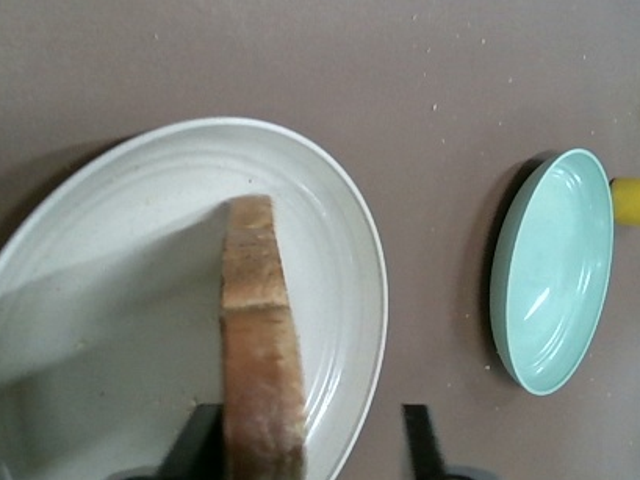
Relative to the camera, is the surface at (8, 236) farther off than the surface at (539, 17)?
Answer: nope
Would you say the surface at (136, 10) or the surface at (482, 369) is farther from the camera?
Answer: The surface at (482, 369), it's more distant.
Is the separation between the surface at (136, 300) and the camera under 10 cm?
Answer: nope
